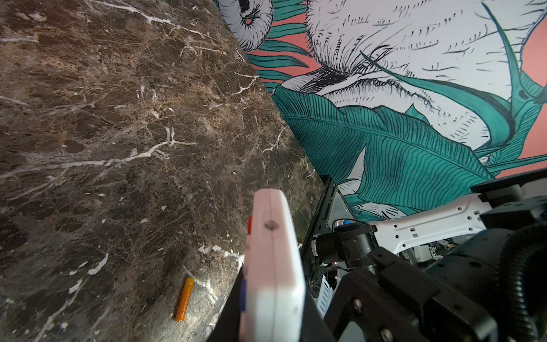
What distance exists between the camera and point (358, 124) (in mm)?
616

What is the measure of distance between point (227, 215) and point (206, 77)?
0.295 meters

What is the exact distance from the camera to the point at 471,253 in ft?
0.472

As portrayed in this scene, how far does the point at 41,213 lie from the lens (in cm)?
18.9

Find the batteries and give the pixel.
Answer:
(184,298)

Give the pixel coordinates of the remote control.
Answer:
(273, 236)

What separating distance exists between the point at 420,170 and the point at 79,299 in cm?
77.8

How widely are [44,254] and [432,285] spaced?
1.027ft

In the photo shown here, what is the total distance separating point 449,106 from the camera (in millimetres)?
501

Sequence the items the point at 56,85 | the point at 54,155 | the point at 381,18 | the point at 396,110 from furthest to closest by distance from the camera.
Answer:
1. the point at 396,110
2. the point at 381,18
3. the point at 56,85
4. the point at 54,155

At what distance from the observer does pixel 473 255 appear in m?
0.142

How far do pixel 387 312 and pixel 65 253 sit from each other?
275 mm

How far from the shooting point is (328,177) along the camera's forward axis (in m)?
0.714

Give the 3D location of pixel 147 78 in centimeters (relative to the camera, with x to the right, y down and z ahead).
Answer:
(-20.6, -13.9, 32.9)

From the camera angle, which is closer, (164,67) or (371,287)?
(371,287)

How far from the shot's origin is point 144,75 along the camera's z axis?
327mm

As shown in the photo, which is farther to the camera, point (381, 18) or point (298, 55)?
point (298, 55)

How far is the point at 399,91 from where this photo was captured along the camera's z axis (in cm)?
53.5

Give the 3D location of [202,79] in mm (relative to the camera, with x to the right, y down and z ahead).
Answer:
(-145, -177, 425)
